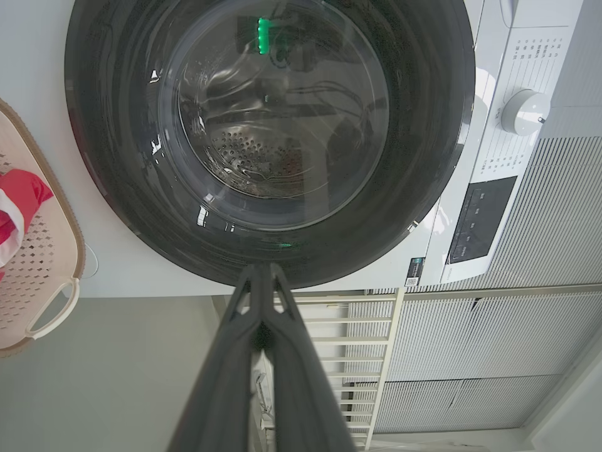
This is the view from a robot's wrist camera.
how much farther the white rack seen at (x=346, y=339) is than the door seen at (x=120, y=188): 149 cm.
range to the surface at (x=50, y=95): 39 cm.
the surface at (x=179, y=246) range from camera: 45 cm.
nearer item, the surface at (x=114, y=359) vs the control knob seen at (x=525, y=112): The control knob seen at (x=525, y=112).
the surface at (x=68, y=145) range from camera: 41 cm.
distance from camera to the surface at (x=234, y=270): 48 cm.
